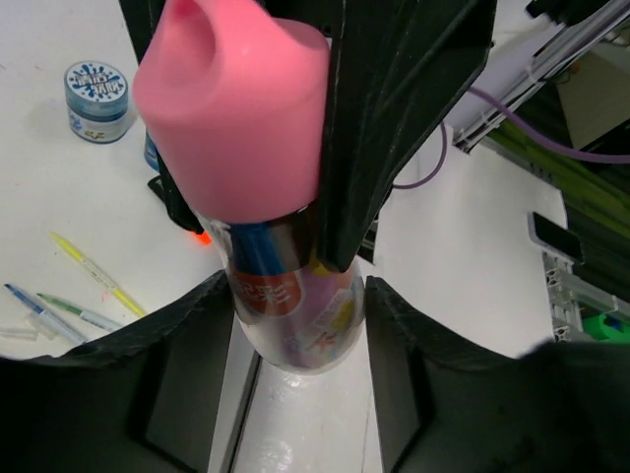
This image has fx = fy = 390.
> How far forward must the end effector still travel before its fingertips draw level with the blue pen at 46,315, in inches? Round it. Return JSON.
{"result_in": 4}
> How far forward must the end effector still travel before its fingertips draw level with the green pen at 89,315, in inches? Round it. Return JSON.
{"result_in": 4}
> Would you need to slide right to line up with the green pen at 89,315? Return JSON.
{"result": false}
